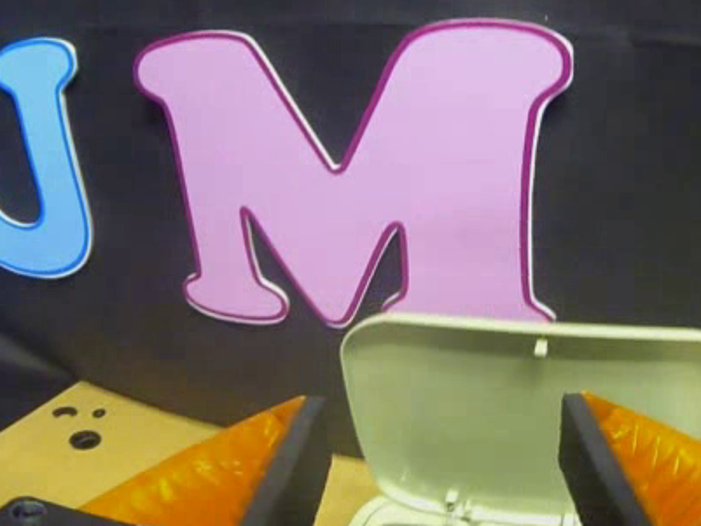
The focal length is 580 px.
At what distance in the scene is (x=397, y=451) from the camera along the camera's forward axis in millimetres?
318

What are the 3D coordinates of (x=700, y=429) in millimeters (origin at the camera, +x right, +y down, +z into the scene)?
(157, 97, 216)

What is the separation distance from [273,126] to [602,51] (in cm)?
24.7

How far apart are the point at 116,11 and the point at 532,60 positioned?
0.352 m

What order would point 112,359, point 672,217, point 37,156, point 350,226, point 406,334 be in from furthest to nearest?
point 112,359 > point 37,156 > point 350,226 > point 672,217 > point 406,334

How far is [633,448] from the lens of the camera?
4.50 inches

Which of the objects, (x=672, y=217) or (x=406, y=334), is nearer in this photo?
(x=406, y=334)

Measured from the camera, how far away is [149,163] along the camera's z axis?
1.570 ft

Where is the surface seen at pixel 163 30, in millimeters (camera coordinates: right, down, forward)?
(-161, -206, 406)

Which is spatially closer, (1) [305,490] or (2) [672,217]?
(1) [305,490]

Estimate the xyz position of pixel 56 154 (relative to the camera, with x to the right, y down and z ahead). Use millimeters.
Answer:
(-302, -109, 504)

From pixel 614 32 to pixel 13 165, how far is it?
1.944 feet

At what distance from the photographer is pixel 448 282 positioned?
0.440 m

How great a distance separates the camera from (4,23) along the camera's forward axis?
444mm

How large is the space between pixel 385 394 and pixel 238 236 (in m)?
0.250

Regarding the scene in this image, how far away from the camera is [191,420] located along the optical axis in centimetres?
83.3

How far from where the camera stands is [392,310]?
47.5cm

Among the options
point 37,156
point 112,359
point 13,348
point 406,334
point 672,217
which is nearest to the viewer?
point 406,334

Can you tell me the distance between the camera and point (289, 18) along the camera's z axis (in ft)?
1.208

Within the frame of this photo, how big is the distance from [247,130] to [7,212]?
36.5 cm

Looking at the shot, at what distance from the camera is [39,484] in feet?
2.208

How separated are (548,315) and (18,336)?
80.5 centimetres

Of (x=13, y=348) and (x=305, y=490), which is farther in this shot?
(x=13, y=348)
